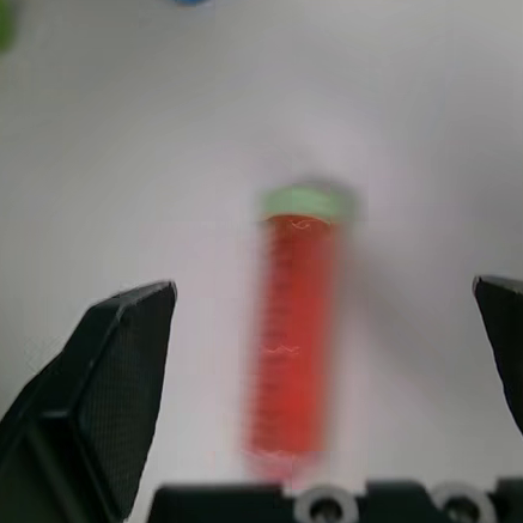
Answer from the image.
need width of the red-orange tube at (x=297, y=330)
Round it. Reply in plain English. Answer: Somewhere near 3 cm.
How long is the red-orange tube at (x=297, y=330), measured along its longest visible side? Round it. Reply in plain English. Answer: Looks like 11 cm.
